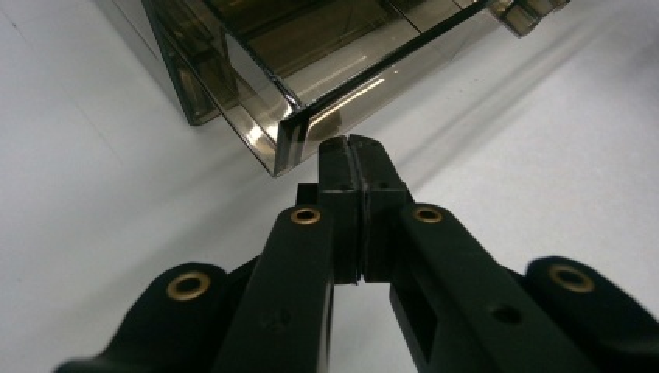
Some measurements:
[request] What is the distance between the camera and pixel (92, 81)?
[reply] about 13.5 cm
[request] Pixel (125, 62) — depth?
[reply] about 14.0 cm
[request] From this vantage point, how far off is pixel (185, 235)?
[reply] about 12.2 cm
[request] Tell me if pixel (513, 233) is nearer to the camera than 10 cm. Answer yes or no.
[reply] no
[request] Which one is deeper in the image, pixel (238, 233) or pixel (459, 316)?
[reply] pixel (238, 233)
